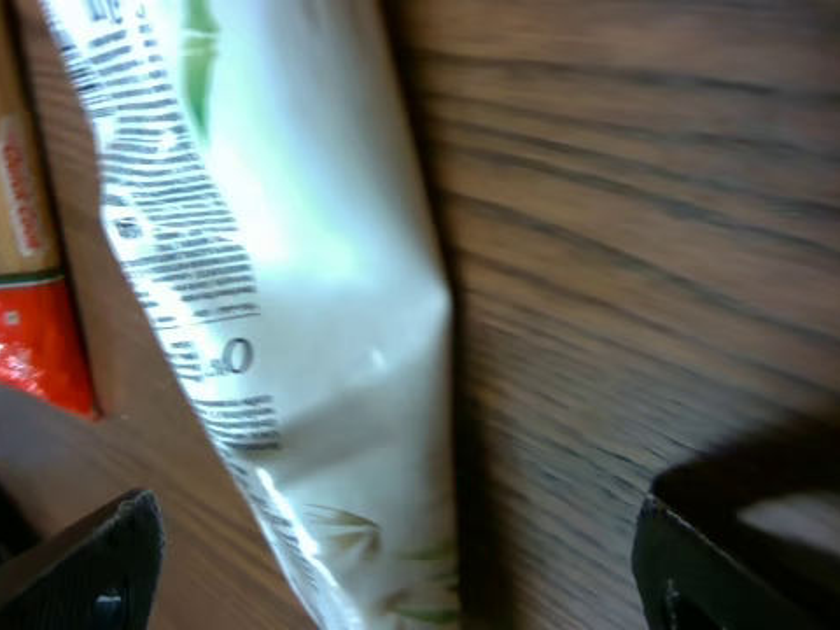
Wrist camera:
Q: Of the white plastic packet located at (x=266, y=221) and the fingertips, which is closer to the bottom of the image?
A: the fingertips
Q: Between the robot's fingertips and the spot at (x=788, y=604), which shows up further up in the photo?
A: the robot's fingertips
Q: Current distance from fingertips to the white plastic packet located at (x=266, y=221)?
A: 5.3 cm
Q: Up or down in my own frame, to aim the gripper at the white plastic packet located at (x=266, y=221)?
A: up
